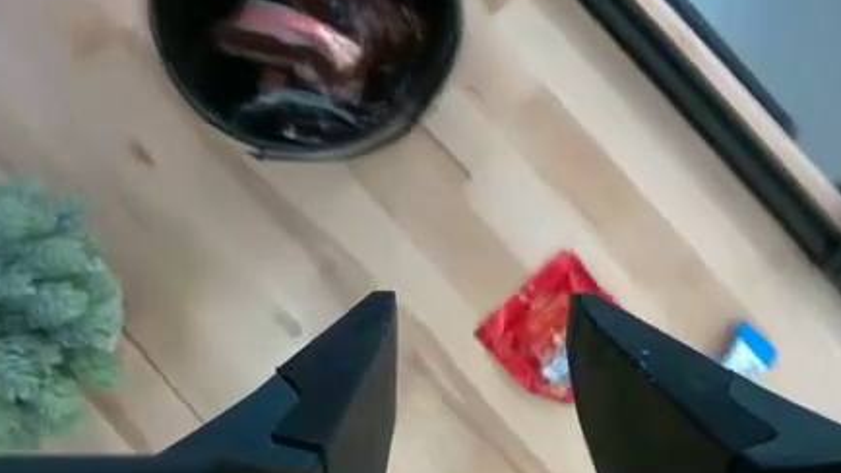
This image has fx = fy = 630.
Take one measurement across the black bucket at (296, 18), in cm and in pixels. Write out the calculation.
Physical size ≈ 14.3 cm
Edge pixels: (152, 18), (460, 18)
Apparent size = 460 - 152 = 308 px
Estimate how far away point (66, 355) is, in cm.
31.1
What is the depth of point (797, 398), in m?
0.400
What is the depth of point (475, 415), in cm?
39.9
